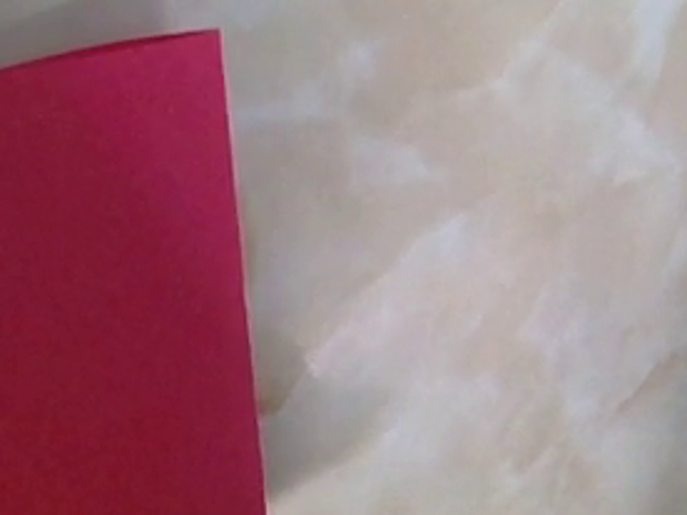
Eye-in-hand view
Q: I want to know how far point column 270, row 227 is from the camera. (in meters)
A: The estimated depth of point column 270, row 227 from the camera is 0.092 m.
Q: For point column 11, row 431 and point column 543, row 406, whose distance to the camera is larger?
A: Between point column 11, row 431 and point column 543, row 406, the object deeper in the scene is point column 543, row 406.
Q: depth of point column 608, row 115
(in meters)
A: The z-distance from the camera to point column 608, row 115 is 0.134 m.
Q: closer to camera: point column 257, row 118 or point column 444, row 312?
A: Looking at point column 257, row 118 and point column 444, row 312, the camera sits closer to point column 257, row 118.
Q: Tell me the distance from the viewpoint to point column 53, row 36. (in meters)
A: The estimated depth of point column 53, row 36 from the camera is 0.072 m.
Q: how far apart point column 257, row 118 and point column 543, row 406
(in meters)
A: The direct distance between point column 257, row 118 and point column 543, row 406 works out to 0.072 m.
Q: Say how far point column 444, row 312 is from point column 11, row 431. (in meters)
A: The Euclidean distance from point column 444, row 312 to point column 11, row 431 measures 0.057 m.
